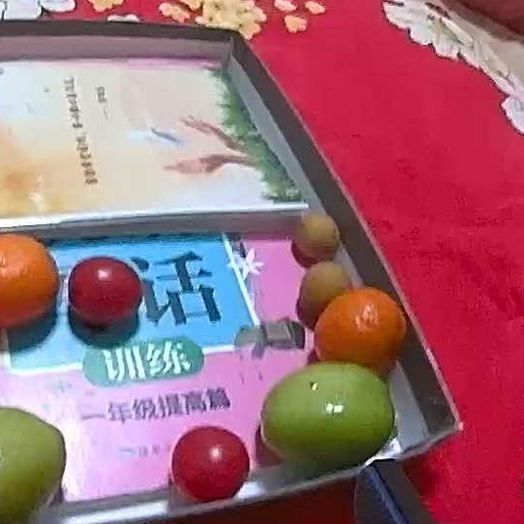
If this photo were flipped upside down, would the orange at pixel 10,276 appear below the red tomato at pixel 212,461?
yes
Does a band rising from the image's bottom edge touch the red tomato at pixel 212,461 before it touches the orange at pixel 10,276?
yes
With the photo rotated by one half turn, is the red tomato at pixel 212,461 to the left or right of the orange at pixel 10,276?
left
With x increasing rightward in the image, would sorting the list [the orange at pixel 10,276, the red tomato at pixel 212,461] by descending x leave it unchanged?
no
